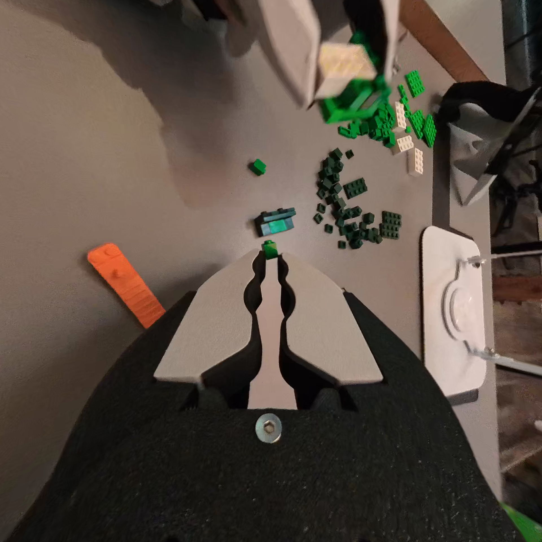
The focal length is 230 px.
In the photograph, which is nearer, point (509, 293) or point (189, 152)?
point (189, 152)

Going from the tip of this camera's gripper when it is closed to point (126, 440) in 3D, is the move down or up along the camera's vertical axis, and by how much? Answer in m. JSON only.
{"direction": "down", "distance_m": 0.045}

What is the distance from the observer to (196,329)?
77mm

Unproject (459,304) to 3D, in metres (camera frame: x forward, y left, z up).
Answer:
(0.317, -0.263, -0.047)

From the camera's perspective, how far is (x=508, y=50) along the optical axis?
2640 millimetres

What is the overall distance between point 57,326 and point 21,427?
0.170 feet

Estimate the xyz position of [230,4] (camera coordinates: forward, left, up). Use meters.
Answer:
(0.102, 0.018, 0.120)

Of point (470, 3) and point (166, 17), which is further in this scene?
point (470, 3)

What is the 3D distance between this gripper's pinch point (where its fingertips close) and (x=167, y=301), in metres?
0.078

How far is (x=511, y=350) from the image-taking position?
202.6 cm

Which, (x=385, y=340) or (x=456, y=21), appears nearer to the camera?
(x=385, y=340)

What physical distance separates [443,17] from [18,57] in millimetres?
494

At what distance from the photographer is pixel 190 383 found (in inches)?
2.44

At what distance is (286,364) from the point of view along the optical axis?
0.072m

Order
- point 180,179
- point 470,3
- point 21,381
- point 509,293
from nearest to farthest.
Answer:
point 21,381 → point 180,179 → point 470,3 → point 509,293

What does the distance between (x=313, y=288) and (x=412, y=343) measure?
0.831 feet

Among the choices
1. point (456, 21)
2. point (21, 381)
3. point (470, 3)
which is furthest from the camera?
point (470, 3)

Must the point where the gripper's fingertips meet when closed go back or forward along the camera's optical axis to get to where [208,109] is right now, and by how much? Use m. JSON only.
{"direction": "forward", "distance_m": 0.036}

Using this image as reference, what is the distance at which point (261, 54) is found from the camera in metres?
0.207

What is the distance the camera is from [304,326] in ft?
0.259

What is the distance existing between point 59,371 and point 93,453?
0.370 ft

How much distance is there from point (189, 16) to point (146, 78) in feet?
0.234

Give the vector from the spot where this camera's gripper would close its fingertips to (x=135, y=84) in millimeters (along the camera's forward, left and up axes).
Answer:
(13, 93, 119)

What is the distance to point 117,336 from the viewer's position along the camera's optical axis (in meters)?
0.140

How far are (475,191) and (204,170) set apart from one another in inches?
15.85

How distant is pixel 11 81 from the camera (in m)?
0.126

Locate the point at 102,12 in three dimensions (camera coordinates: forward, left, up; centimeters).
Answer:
(15.0, 11.1, 17.0)
